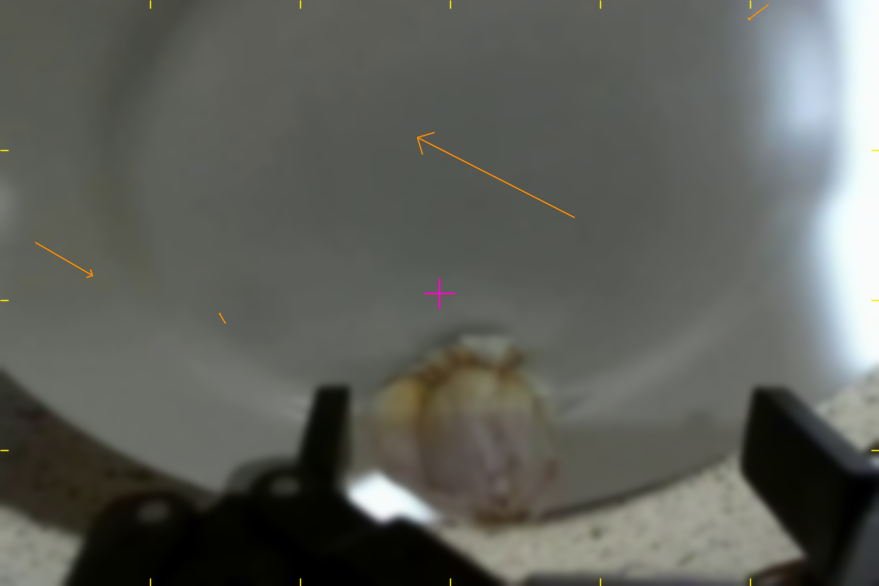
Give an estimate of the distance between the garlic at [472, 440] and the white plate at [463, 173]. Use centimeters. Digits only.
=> 6.6
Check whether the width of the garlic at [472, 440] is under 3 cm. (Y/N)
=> N
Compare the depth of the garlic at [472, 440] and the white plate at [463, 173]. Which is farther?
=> garlic
